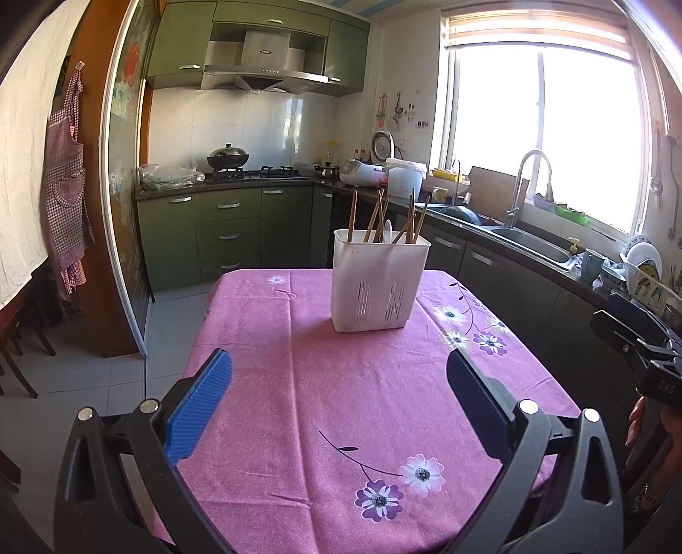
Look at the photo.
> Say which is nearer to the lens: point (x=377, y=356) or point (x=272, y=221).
point (x=377, y=356)
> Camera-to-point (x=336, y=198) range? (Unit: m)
1.63
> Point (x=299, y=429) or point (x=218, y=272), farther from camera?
point (x=218, y=272)
